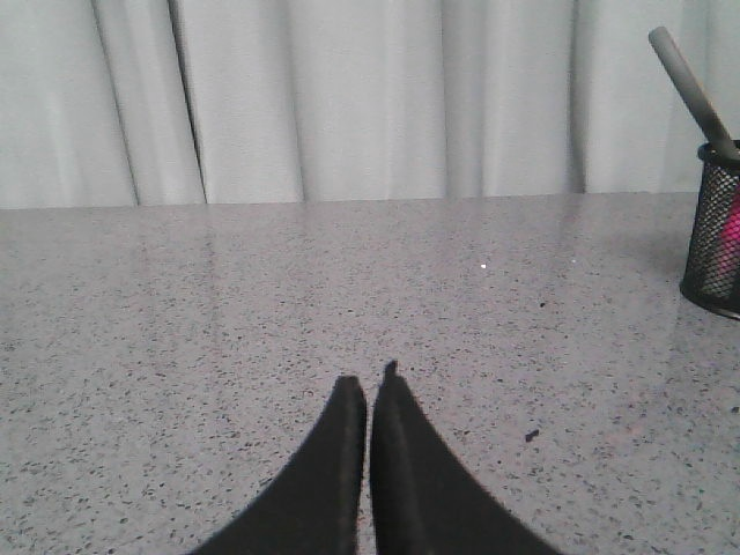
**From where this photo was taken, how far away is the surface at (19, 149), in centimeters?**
59.5 cm

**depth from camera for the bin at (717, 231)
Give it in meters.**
0.356 m

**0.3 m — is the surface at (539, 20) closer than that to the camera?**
no

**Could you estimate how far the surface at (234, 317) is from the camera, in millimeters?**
373 mm

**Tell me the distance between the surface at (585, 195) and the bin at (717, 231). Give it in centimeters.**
27.8 cm

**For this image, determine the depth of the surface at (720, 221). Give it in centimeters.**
35.3 cm

